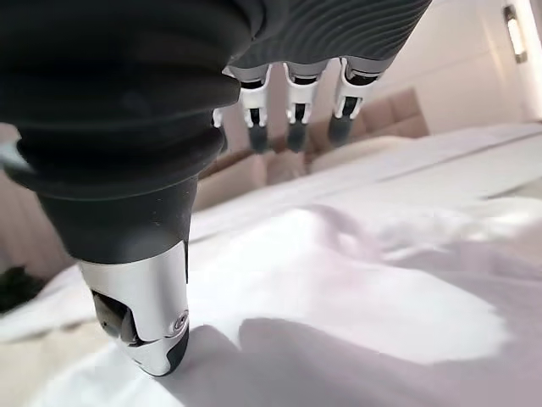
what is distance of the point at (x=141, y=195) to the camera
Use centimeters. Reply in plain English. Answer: I'd estimate 6.7 cm.
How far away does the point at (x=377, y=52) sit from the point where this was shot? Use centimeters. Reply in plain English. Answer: I'd say 9.1 cm.
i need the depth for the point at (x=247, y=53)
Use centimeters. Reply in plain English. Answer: Its depth is about 8.6 cm.
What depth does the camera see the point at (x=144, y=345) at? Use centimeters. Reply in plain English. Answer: The point at (x=144, y=345) sits about 9.9 cm away.
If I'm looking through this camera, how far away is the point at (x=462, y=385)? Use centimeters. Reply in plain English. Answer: Somewhere near 9.7 cm.
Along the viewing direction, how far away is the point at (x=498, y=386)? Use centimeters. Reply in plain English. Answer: Around 9.2 cm.
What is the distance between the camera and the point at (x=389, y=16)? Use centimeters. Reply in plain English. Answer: Looks like 7.6 cm.
